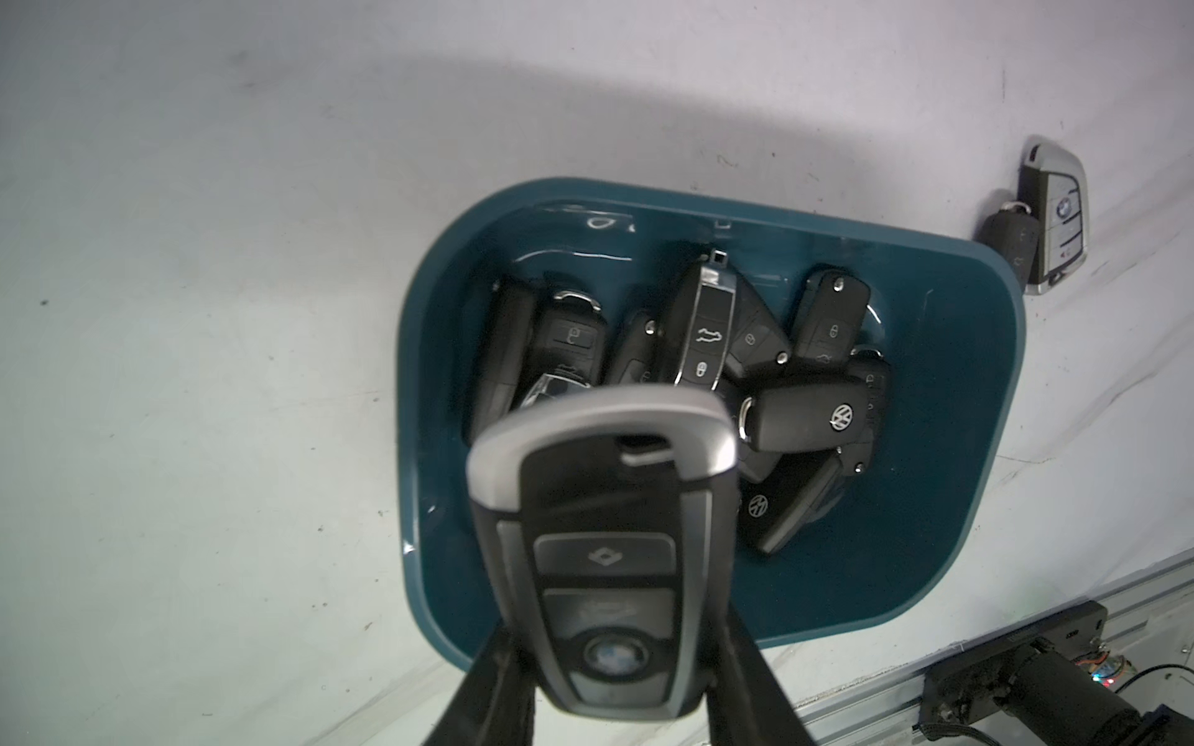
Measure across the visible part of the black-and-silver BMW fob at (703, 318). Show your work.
Real span ≈ 2.6 cm
Opposite edges: (666, 313), (731, 322)
Span in the image = sqrt((731 - 666)^2 + (322 - 313)^2) = 66 px
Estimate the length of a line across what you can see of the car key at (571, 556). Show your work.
Real span ≈ 3.8 cm
Opposite edges: (484, 561), (733, 547)
Span in the image = sqrt((733 - 484)^2 + (561 - 547)^2) = 249 px
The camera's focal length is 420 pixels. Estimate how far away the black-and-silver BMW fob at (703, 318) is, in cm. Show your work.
Depth = focal length * real span / span in the image = 420 * 2.6 / 66 = 16.5 cm
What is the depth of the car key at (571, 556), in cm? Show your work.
Depth = focal length * real span / span in the image = 420 * 3.8 / 249 = 6.4 cm
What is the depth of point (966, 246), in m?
0.154
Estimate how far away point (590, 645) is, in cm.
6.9
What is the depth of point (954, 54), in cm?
20.2
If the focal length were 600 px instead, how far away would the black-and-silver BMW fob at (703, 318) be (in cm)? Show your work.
Depth = focal length * real span / span in the image = 600 * 2.6 / 66 = 23.6 cm
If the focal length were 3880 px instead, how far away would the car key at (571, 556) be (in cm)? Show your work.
Depth = focal length * real span / span in the image = 3880 * 3.8 / 249 = 59.2 cm
